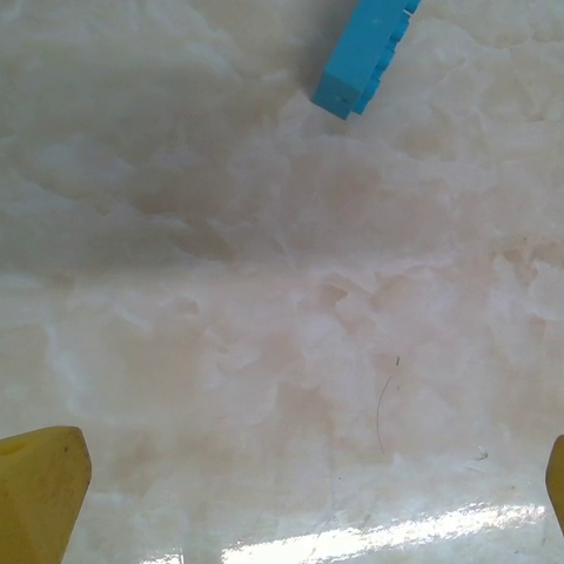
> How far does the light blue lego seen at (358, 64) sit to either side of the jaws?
Right by 1.7 cm.
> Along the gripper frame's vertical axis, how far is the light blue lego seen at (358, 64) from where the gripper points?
Up by 7.1 cm.
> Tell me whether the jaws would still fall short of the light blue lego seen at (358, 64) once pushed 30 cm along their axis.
Nope.
